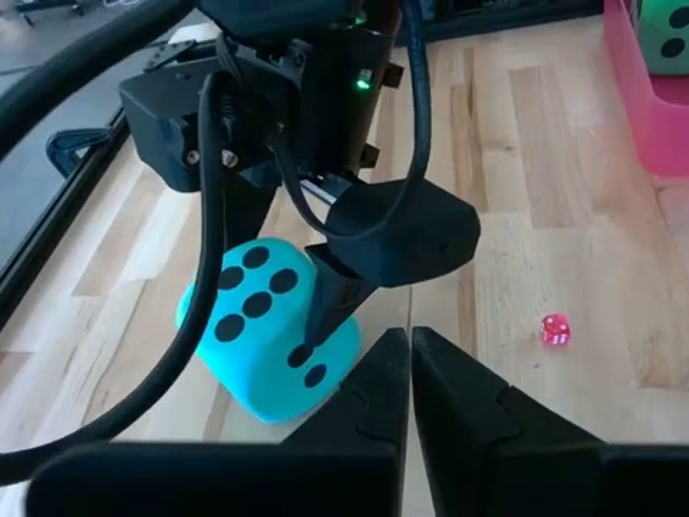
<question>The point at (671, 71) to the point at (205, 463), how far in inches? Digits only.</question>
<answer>19.6</answer>
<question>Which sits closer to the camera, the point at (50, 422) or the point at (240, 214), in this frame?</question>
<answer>point at (240, 214)</answer>
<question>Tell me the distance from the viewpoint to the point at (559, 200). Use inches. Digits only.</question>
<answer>13.7</answer>
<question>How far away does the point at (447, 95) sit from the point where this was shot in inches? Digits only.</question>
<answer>18.4</answer>
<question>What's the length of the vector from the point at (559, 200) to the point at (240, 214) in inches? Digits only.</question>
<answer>9.3</answer>
